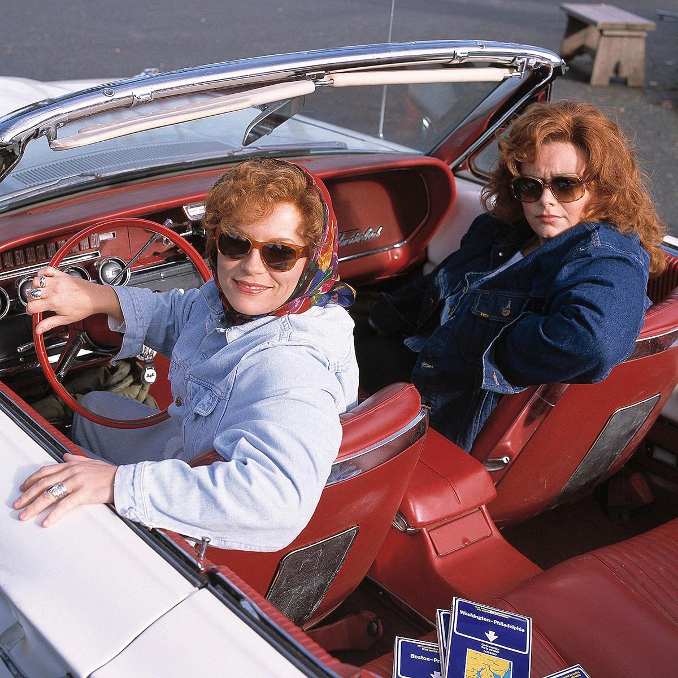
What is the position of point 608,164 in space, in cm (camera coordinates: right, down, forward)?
(75, -48, 217)

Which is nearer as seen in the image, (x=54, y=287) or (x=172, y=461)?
(x=172, y=461)

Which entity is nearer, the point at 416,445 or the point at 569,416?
the point at 416,445

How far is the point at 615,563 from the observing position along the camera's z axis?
1875 mm

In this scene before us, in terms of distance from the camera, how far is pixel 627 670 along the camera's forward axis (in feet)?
5.24

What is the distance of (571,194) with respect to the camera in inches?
85.7

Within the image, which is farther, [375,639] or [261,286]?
[375,639]

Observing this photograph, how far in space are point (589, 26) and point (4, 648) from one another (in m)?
9.88

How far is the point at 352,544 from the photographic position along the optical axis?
5.71ft

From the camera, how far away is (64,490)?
4.35 feet

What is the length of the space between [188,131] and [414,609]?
6.26 feet

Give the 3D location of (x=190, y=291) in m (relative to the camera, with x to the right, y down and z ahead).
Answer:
(-0.39, -0.12, 2.04)

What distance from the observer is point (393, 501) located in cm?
176

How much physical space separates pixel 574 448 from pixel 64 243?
5.11ft

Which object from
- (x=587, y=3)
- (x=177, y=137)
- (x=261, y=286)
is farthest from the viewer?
(x=587, y=3)

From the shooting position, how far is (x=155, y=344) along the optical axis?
2027 millimetres

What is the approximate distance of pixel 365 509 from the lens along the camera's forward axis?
5.47 ft

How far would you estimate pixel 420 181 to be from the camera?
127 inches

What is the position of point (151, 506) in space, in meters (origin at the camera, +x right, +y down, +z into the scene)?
(-0.32, 0.28, 1.32)

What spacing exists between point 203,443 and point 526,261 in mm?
1163

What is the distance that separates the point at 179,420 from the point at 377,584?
30.4 inches

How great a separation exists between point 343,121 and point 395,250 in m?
2.14

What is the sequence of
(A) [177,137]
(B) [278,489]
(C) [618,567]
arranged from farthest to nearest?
(A) [177,137] → (C) [618,567] → (B) [278,489]
